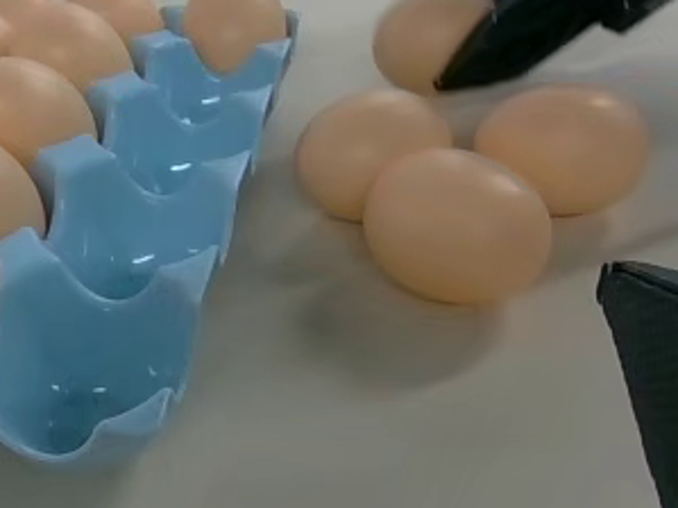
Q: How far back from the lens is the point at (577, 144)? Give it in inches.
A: About 9.9 inches.
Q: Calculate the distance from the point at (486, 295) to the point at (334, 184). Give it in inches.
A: Close to 2.3 inches.
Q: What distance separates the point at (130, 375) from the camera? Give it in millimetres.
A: Roughly 192 millimetres from the viewpoint.
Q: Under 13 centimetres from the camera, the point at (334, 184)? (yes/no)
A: No.
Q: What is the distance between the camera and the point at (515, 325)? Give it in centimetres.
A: 23.5 centimetres, roughly.
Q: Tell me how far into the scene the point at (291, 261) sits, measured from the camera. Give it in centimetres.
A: 25.9 centimetres, roughly.
